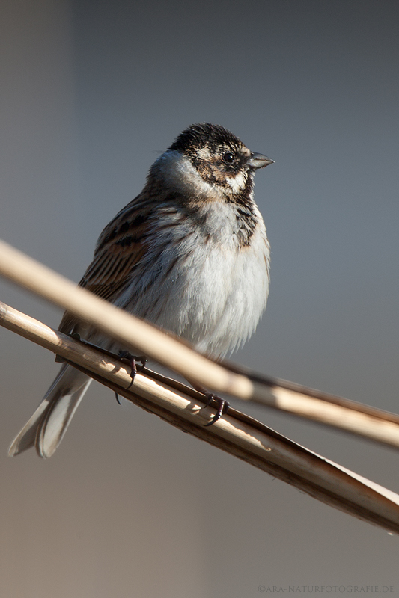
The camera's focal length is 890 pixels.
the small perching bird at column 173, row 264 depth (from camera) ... 28.3 cm
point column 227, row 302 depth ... 28.5 cm
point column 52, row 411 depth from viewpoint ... 30.0 cm
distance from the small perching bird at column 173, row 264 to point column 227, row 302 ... 2.1 cm
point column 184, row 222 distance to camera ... 29.2 cm
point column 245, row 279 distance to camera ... 28.7 cm
